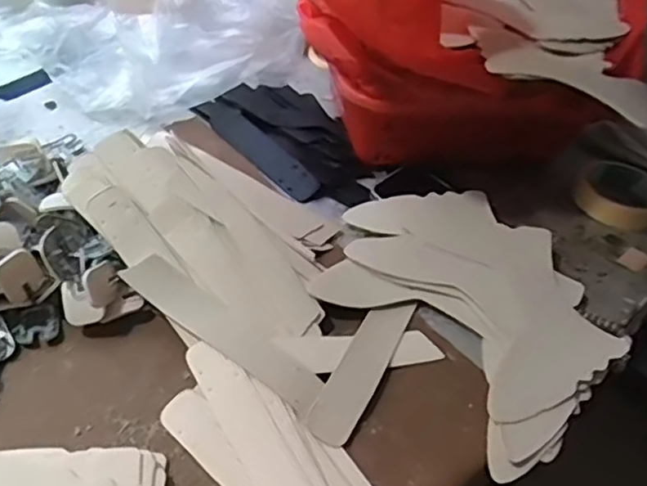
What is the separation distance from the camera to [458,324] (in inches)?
21.10

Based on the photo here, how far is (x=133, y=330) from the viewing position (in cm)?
48.5

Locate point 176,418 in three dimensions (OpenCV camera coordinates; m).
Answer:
(-0.102, 0.121, 0.434)

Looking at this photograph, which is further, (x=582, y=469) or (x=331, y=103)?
(x=582, y=469)

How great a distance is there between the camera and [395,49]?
52.3 centimetres

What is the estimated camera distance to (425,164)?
66.4 centimetres

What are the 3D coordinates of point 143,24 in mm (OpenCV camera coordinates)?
(-208, -251, 722)

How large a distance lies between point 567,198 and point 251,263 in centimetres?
37.3

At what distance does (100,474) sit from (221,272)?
171 millimetres

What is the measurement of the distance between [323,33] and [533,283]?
0.30 meters

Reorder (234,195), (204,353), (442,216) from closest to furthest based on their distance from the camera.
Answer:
(204,353)
(234,195)
(442,216)

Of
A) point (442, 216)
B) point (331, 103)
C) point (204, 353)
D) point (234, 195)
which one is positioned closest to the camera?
point (204, 353)

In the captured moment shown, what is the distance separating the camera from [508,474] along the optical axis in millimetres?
441

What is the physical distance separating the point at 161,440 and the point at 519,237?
369mm

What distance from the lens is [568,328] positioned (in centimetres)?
52.6

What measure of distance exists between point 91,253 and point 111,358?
0.287 feet

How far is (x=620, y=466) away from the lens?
119.5 centimetres

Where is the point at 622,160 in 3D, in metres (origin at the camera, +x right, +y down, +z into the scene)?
(0.345, -0.095, 0.740)

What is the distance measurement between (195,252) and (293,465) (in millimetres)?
179

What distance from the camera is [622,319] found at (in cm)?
57.4

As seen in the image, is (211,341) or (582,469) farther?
(582,469)

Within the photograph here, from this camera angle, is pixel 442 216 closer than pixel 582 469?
Yes

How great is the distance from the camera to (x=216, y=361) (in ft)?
1.48
